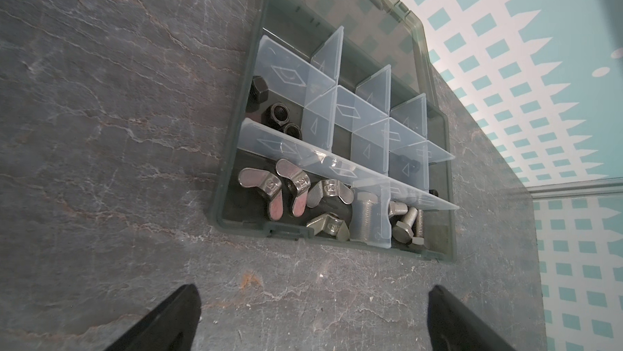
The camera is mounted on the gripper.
Input: If a cloth is pulled across the picture starting from the left edge, which gets covered first: the silver screw near <403, 234> or the dark nut near <277, 115>?
Output: the dark nut
Input: Someone behind the camera is looking at the silver screw near <403, 234>. Which way should they turn their head to see the dark nut near <277, 115>, right or left?
Output: left
